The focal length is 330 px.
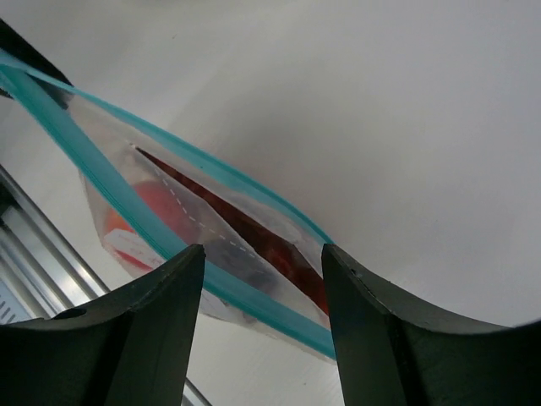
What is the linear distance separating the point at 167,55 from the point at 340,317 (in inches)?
15.60

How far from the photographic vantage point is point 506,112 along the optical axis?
1.067 feet

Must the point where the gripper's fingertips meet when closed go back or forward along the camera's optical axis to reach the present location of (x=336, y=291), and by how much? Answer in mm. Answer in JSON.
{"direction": "back", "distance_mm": 29}

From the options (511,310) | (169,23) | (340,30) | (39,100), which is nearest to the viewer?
(39,100)

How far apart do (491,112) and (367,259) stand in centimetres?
19.3

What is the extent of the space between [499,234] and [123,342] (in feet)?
1.148

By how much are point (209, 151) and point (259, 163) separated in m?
0.061

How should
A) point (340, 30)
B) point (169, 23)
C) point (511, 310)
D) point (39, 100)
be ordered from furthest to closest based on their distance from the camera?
point (169, 23), point (340, 30), point (511, 310), point (39, 100)

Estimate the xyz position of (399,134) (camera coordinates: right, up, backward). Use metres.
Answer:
(0.134, 0.074, -0.342)

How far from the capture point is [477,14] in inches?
13.47

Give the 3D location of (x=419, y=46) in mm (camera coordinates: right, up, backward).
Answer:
(159, 170, -349)

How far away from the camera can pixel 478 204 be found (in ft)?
1.049

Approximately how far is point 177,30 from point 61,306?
36.5cm

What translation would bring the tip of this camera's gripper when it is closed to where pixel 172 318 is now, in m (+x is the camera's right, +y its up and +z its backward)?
(-0.026, -0.014, 0.050)

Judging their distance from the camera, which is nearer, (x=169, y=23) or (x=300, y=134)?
(x=300, y=134)

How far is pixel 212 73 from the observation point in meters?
0.391

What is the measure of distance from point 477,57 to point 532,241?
0.629ft

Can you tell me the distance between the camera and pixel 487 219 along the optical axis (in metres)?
0.317

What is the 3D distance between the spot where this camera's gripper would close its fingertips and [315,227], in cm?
20.3

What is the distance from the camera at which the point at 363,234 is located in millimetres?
337

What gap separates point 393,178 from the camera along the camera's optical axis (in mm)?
338

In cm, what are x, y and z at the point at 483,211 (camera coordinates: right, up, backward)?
(20.7, -0.5, -31.8)

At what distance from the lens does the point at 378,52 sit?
0.357 meters

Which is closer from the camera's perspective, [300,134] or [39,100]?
[39,100]

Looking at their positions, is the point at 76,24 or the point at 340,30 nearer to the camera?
the point at 340,30

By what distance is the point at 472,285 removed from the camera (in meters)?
0.312

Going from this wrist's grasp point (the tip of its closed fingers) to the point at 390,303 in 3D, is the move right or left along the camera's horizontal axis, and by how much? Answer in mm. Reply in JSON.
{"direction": "right", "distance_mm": 34}
